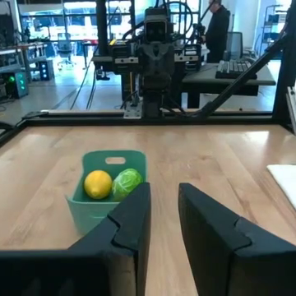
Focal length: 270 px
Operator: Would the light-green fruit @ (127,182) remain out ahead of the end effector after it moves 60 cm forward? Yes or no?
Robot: No.
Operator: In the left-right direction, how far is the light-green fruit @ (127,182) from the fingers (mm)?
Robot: Roughly 31 mm left for the light-green fruit @ (127,182).
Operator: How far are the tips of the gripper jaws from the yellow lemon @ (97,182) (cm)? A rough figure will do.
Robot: About 29 cm.
